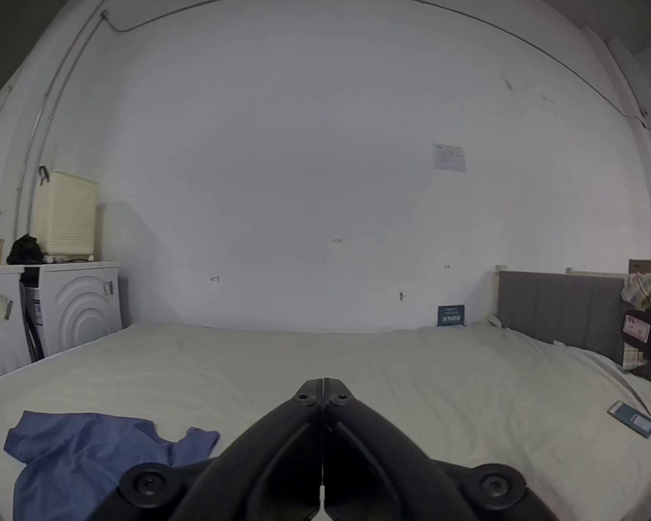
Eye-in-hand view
depth at the cream bed located at (399, 372) (m): 0.70
pixel (400, 335) camera depth (m): 1.10
camera depth of pixel (463, 253) (m): 1.26
pixel (323, 132) observed depth (m): 1.25
